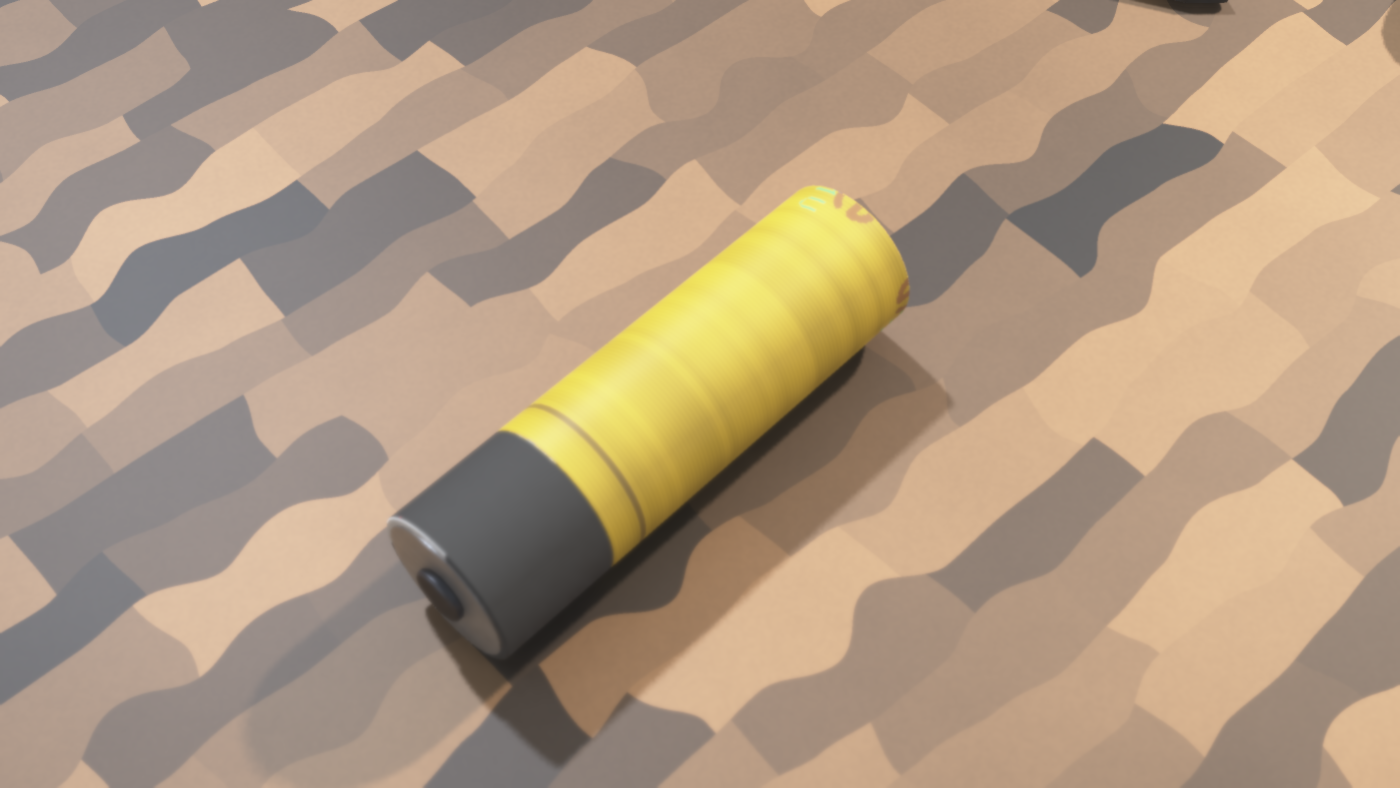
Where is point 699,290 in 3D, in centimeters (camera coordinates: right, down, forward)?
(0.0, -1.3, 20.8)

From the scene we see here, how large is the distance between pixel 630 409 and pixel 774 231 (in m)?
0.032

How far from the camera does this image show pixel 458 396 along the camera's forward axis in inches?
8.78

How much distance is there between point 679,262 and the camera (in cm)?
23.6

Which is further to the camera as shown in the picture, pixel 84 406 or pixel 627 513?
pixel 84 406

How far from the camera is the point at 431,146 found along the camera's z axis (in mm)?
248

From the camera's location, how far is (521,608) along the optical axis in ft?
0.621

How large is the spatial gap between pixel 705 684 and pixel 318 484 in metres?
0.056

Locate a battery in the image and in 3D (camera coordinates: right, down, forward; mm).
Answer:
(649, 419), at (-6, 3, 197)

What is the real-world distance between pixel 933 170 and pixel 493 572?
0.316 ft

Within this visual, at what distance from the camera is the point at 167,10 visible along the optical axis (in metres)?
0.265

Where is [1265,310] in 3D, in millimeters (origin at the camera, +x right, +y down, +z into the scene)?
(77, -11, 230)

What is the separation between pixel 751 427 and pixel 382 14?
102 millimetres

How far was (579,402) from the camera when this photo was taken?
7.77 inches

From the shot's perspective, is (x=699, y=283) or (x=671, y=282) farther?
(x=671, y=282)

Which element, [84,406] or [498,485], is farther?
[84,406]

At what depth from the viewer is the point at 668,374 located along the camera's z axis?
0.654ft

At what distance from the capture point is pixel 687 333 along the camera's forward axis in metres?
0.203
